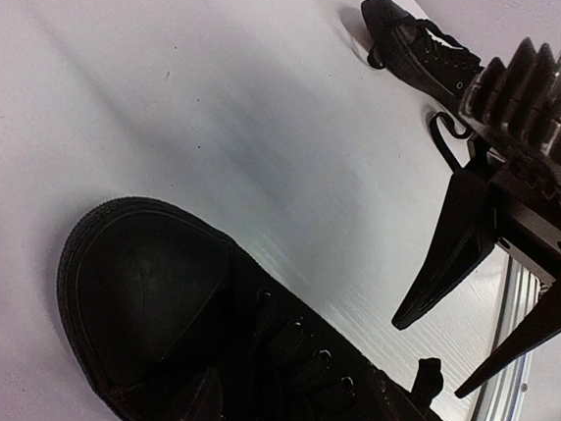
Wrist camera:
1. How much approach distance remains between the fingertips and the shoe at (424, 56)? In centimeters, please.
Estimated 27.0cm.
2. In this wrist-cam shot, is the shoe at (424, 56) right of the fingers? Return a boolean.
true
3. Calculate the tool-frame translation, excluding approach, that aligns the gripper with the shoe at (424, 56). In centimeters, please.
It's 12.8cm to the right and 10.5cm up in the gripper's frame.
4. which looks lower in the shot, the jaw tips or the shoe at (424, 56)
In the shot, the jaw tips appear lower than the shoe at (424, 56).
